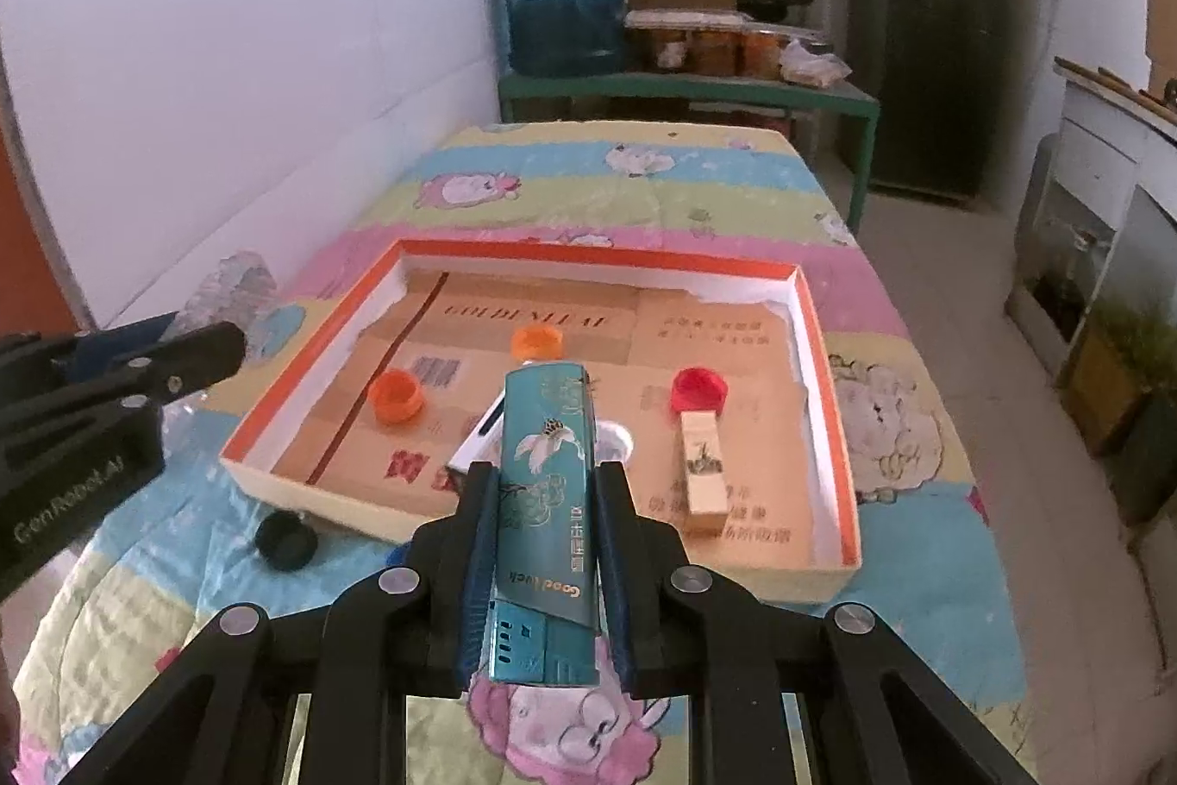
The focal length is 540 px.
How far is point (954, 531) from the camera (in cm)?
20.0
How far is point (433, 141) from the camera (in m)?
0.746
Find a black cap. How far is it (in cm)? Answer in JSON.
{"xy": [286, 539], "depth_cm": 22.1}
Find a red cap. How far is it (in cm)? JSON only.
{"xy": [698, 390], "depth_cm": 28.2}
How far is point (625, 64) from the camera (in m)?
1.031
